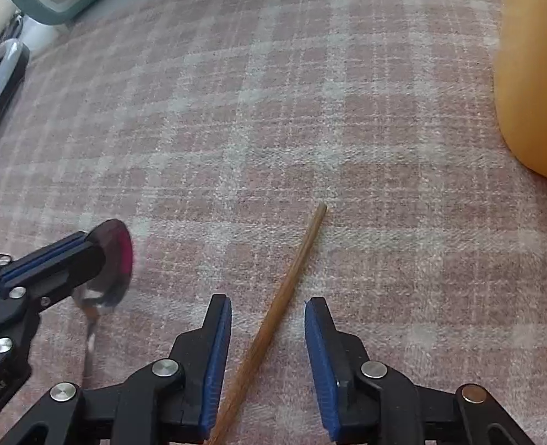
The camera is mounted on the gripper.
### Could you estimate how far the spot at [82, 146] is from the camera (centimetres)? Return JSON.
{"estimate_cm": 21.6}

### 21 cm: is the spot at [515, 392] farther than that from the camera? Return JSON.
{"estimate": false}

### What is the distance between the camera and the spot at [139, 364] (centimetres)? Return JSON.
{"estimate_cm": 15.2}

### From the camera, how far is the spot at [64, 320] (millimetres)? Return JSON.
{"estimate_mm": 175}

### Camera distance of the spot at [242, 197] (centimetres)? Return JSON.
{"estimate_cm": 16.2}

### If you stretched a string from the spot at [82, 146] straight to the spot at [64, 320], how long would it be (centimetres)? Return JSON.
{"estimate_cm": 12.4}

